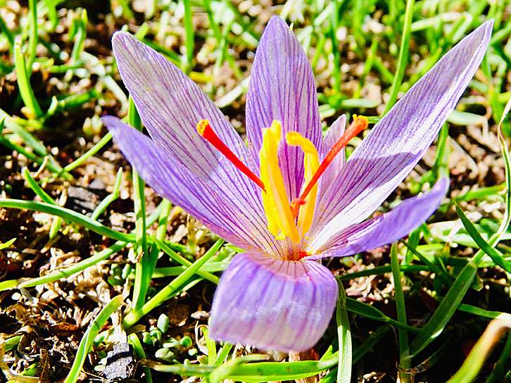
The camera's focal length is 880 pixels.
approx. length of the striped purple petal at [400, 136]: 4.4 centimetres
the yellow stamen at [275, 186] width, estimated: 0.4 centimetres
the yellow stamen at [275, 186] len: 1.8 centimetres
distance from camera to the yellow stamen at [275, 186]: 13.8 centimetres
